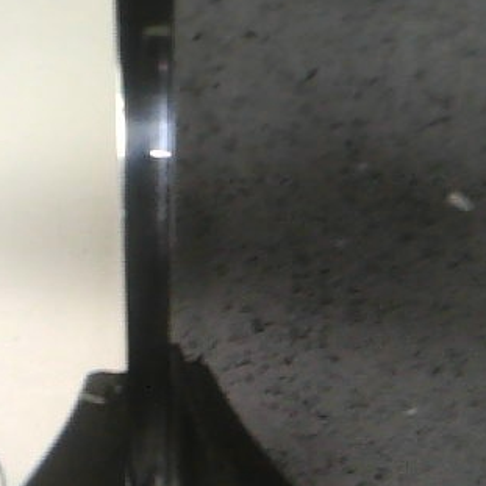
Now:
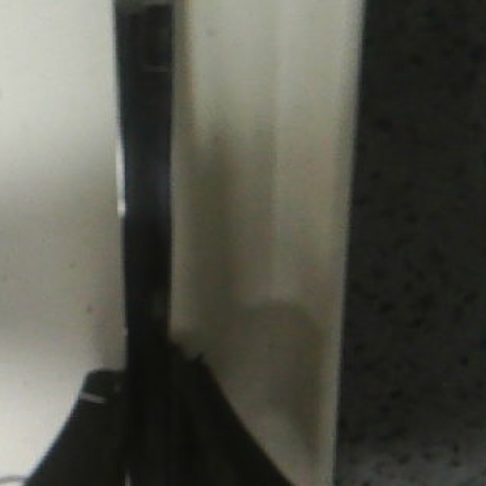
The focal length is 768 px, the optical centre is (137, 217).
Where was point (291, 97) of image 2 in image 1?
[124, 228]
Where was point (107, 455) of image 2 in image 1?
on the gripper
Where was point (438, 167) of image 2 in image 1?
[196, 268]
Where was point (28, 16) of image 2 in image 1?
[0, 182]
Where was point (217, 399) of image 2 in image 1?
on the gripper
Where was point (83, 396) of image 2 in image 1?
on the gripper
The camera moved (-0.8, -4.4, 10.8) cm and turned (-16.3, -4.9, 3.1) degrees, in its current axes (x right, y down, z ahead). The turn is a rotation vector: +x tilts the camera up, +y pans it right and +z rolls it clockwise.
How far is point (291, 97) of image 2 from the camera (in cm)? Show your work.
In image 1: (124, 228)
Lens distortion: small
With the camera's turn undone = (124, 228) rotated by (16.3, 4.9, -3.1) degrees = (185, 3)
Parallax in x = 185 − 291 = -106 px
Pixels from centre = 185 − 137 = 48 px
Depth = (focal length × move right − pixels from centre × move ahead) / parallax = (768 × (-0.8) − 48 × 10.8) / (-106) = (-614.4 − 518.4) / (-106) = -1132.8 / (-106) = 10.7 cm
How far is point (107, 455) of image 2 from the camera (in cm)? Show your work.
In image 1: it moves with the camera, so can't triangulate
Depth ≈ 8.9 cm
